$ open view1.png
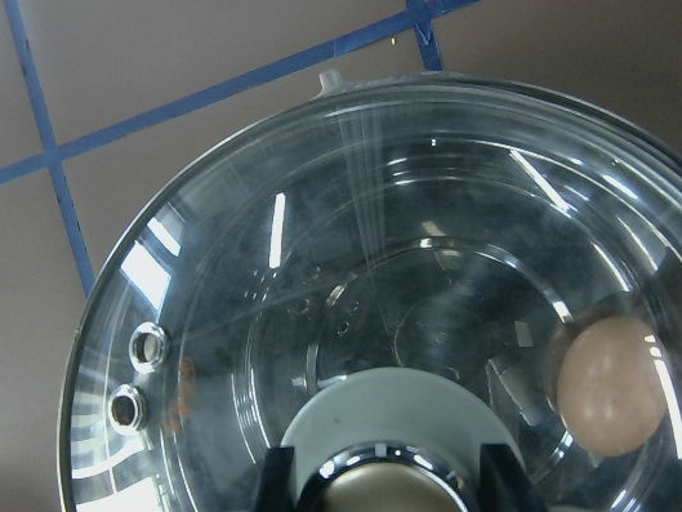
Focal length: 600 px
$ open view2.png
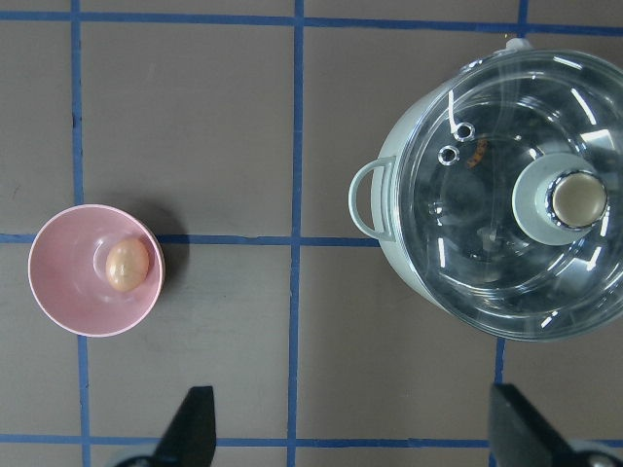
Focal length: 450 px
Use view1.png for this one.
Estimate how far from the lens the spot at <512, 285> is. 27.6 cm
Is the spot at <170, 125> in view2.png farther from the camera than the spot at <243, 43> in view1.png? yes
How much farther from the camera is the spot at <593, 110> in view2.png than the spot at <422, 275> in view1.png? 10.9 cm
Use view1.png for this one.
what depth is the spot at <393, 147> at 22.6 cm
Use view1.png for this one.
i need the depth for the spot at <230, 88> 35.3 cm
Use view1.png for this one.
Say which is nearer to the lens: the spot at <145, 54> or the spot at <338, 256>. the spot at <338, 256>
